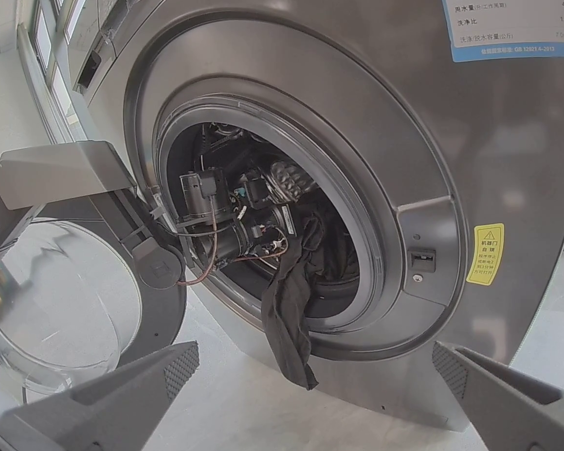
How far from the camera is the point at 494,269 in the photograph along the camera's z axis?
0.139 metres

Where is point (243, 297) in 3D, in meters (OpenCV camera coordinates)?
(-0.068, 0.124, 0.430)

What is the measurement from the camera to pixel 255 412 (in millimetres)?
546

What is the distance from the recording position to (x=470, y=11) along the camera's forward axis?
0.237 ft

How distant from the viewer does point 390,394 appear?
0.349 metres

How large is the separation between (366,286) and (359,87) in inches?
6.98

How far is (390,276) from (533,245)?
0.387ft

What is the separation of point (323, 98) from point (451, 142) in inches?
3.23

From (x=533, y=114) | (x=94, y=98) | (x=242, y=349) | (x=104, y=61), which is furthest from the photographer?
(x=242, y=349)

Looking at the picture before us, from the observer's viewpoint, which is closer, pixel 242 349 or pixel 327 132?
pixel 327 132

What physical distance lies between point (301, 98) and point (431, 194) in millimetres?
106

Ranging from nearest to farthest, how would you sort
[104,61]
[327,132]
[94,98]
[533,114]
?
[533,114] < [327,132] < [104,61] < [94,98]

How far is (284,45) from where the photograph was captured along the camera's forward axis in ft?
0.449

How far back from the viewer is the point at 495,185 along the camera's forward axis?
0.368 feet

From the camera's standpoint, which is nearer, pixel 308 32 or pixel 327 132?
pixel 308 32

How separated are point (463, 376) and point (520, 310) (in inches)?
5.53

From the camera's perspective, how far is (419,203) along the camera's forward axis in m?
0.152

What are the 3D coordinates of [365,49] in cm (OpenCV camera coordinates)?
(4.3, -9.4, 11.3)

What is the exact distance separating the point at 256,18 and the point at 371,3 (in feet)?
0.247

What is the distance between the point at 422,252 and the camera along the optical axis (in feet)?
0.568

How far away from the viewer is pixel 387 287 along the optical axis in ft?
0.715

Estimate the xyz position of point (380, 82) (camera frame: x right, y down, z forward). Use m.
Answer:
(0.053, -0.079, 0.120)

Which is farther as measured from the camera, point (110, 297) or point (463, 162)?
point (110, 297)
